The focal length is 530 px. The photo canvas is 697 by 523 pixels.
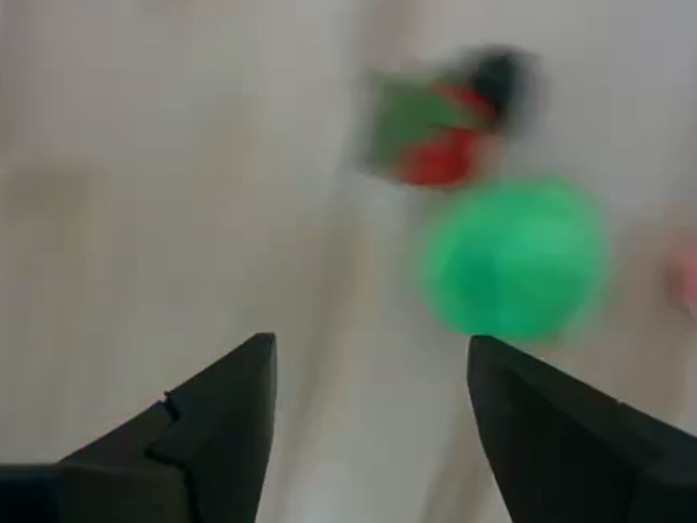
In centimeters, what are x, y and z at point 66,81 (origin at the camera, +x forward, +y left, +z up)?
(15.9, 8.7, 5.5)

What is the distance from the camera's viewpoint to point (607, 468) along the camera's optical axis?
63mm

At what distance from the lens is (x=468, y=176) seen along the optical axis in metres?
0.160

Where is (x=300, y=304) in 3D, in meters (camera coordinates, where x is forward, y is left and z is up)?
(0.182, 0.016, -0.015)

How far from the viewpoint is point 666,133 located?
19.4cm

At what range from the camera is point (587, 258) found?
15.7cm

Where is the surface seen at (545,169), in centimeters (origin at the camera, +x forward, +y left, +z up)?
(18.8, -6.9, 3.2)

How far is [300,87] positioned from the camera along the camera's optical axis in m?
0.170

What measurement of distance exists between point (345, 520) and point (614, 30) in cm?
19.9

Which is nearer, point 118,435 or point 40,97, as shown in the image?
point 118,435

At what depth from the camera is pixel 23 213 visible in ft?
0.533

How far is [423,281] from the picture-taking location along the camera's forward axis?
7.37 inches

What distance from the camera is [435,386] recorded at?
0.195 meters

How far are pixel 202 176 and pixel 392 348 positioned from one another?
0.289 ft

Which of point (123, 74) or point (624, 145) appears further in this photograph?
point (624, 145)

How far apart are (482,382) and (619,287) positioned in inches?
5.02

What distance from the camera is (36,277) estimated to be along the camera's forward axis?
16.6 centimetres

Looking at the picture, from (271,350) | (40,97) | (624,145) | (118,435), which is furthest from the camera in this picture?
(624,145)

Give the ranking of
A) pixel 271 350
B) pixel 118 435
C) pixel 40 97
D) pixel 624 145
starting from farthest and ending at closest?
pixel 624 145, pixel 40 97, pixel 271 350, pixel 118 435

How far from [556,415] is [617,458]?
12 mm

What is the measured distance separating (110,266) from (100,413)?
0.051 metres

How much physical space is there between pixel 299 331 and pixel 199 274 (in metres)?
0.039

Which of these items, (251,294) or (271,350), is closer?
(271,350)
